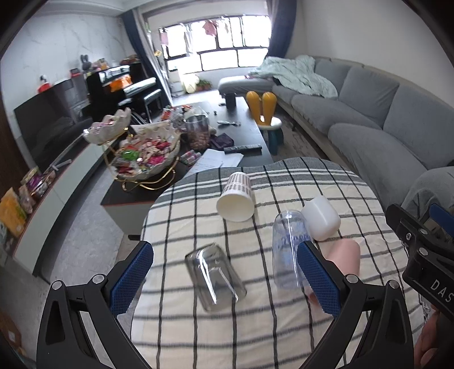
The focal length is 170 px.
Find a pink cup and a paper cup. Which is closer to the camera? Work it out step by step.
Pink cup: pixel (344, 258), depth ≈ 20.9 cm
Paper cup: pixel (237, 198), depth ≈ 32.5 cm
Depths: 20.9 < 32.5
Answer: pink cup
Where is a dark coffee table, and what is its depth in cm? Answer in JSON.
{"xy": [243, 136], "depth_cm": 83.3}
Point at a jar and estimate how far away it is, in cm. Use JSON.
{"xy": [197, 131], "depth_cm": 72.7}
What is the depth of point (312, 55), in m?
2.034
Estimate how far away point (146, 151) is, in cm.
62.8
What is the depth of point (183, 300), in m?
0.251
